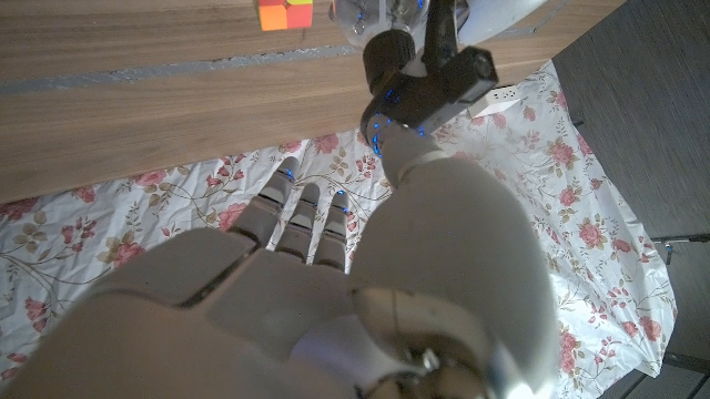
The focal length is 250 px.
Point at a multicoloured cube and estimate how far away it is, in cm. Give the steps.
Position in the image: (277, 16)
Edge pixels: (260, 15), (311, 15)
Span in pixels = 311 − 260 = 51 px
Real span ≈ 4.6 cm
Depth = focal length × real span ÷ span in pixels = 250 × 4.6 ÷ 51 = 22.5 cm
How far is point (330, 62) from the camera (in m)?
0.382
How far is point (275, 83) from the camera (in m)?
0.381
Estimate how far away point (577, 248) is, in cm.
74.9
